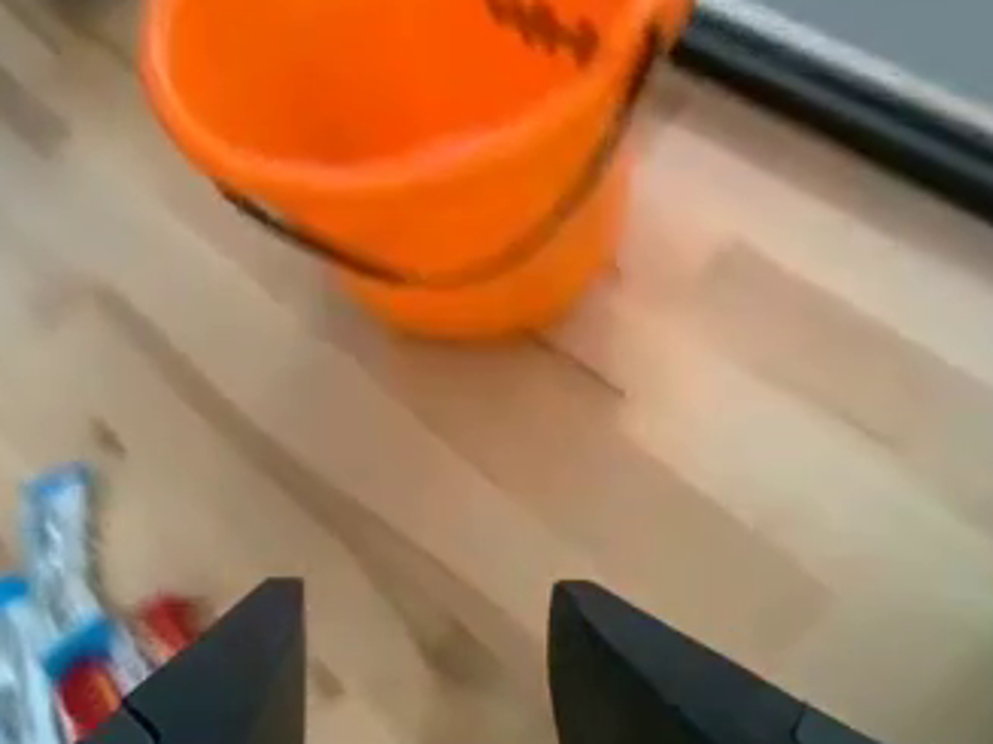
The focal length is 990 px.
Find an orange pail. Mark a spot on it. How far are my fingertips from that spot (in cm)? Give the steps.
Where the fingertips would meet: at (453, 633), depth: about 10.9 cm
Orange pail: at (396, 68), depth: about 39.6 cm
Forward = object depth - fingertip depth = 39.6 - 10.9 = 28.7 cm
Right of the fingertips: about 0.5 cm
Down from the fingertips: about -17.7 cm
Total distance = sqrt(forward^2 + right^2 + down^2) = sqrt(28.7^2 + 0.5^2 + (-17.7)^2) = 33.7 cm
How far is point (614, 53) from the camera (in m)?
0.251
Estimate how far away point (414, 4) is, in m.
0.378
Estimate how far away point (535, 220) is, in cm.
28.9
